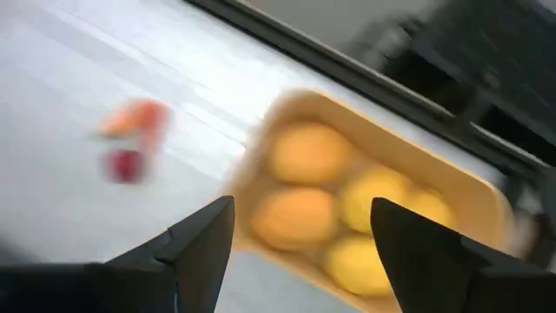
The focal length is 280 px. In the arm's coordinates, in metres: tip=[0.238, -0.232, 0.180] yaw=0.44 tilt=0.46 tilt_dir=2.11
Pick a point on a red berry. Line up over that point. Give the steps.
Red berry: at (124, 159)
Where the gripper would land: (298, 195)
Gap right in the image ≈ -0.169 m
Gap up in the image ≈ 0.032 m
Image right, in the arm's axes = (cos(yaw), sin(yaw)) = (cos(0.44), sin(0.44)) = (0.905, 0.426)
Image up, in the arm's axes = (-sin(yaw), cos(yaw)) = (-0.426, 0.905)
Move = gap right × image right + gap up × image up = -0.169 × (0.905, 0.426) + 0.032 × (-0.426, 0.905) = (-0.167, -0.043) m
Target = tip + move = (0.238, -0.232) + (-0.167, -0.043) = (0.071, -0.275) m
Length of the move = √((-0.167)² + (-0.043)²) = 0.172 m
Lined up before the move (within 0.02 m)? 0.172 ≥ 0.02, so no
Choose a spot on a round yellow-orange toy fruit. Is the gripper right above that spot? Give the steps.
Round yellow-orange toy fruit: at (294, 223)
Where the gripper would land: (298, 195)
Gap right in the image ≈ -0.004 m
Gap up in the image ≈ -0.023 m
Image right, in the arm's axes = (cos(yaw), sin(yaw)) = (cos(0.44), sin(0.44)) = (0.905, 0.426)
Image up, in the arm's axes = (-sin(yaw), cos(yaw)) = (-0.426, 0.905)
Move = gap right × image right + gap up × image up = -0.004 × (0.905, 0.426) + (-0.023) × (-0.426, 0.905) = (0.006, -0.023) m
Target = tip + move = (0.238, -0.232) + (0.006, -0.023) = (0.244, -0.255) m
Length of the move = √(0.006² + (-0.023)²) = 0.024 m
Lined up (within 0.02 m)? 0.024 ≥ 0.02, so no
